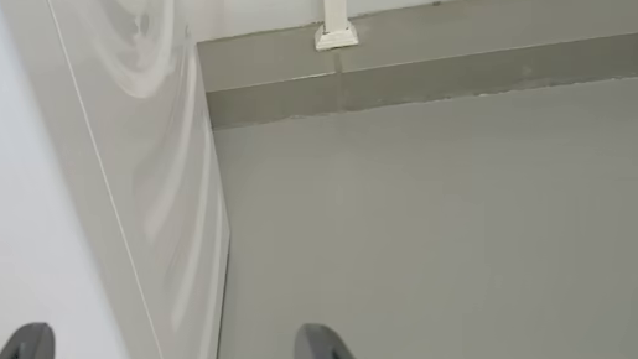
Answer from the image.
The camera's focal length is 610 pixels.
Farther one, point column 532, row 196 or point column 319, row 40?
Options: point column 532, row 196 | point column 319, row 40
point column 319, row 40

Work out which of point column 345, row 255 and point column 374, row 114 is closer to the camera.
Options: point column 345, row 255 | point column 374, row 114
point column 345, row 255

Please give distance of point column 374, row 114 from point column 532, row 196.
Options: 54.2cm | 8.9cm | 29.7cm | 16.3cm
29.7cm

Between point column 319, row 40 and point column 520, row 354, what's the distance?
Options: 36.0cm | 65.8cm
65.8cm

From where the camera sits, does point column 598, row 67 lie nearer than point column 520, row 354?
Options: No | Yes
No

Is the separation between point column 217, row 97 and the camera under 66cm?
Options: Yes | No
No

